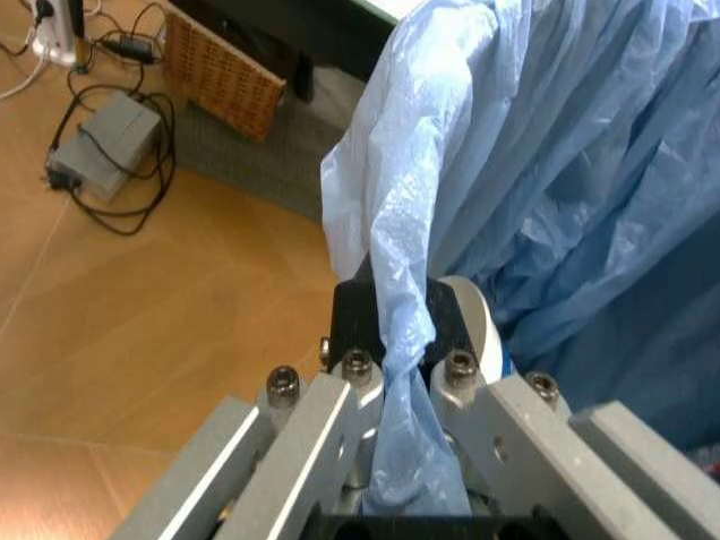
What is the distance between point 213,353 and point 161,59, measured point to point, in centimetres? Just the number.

78.5

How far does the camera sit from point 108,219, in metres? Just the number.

0.874

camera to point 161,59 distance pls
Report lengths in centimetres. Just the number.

116.4

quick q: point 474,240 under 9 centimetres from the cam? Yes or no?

No.

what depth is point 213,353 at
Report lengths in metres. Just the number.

0.841

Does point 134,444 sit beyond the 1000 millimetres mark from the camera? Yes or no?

No.

